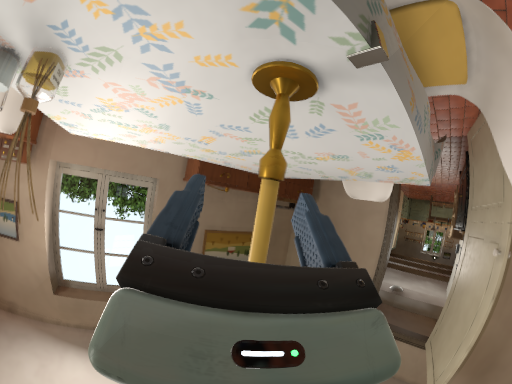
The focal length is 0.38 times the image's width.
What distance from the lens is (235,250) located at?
7.614ft

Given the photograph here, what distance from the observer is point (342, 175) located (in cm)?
83.7

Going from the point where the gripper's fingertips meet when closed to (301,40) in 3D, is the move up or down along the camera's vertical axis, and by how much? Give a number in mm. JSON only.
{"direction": "up", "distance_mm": 155}

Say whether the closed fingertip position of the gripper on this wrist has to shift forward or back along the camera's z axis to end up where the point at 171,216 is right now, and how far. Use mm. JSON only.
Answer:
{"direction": "back", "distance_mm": 62}

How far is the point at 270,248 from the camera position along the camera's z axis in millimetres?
2671

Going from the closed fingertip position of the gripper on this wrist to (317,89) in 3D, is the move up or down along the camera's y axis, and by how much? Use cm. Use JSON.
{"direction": "up", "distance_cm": 14.0}

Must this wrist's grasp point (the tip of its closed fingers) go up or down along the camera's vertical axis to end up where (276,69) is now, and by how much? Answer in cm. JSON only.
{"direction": "up", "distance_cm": 14.9}

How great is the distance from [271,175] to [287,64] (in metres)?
0.130

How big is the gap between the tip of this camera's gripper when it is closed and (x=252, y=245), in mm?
87

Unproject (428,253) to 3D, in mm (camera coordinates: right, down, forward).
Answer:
(7379, 2631, 5702)

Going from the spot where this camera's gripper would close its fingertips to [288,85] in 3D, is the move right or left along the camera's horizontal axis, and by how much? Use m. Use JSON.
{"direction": "right", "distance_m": 0.044}

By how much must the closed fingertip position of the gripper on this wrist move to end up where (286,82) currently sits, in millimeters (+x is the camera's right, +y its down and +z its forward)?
(42, -142, 60)

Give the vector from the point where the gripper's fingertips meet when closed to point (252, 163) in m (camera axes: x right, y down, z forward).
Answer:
(-0.014, -0.148, 0.808)

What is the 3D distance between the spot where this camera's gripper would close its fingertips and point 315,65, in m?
0.169

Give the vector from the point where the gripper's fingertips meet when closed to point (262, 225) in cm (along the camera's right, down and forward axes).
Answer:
(1.1, 3.2, 6.2)

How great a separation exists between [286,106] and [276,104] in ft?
0.041

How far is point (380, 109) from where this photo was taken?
0.232 m

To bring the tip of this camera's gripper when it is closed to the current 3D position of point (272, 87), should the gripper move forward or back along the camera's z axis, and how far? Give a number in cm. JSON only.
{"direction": "forward", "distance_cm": 7.6}

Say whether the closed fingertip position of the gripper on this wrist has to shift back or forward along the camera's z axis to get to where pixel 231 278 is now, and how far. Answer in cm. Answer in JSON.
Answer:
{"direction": "back", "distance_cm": 9.6}
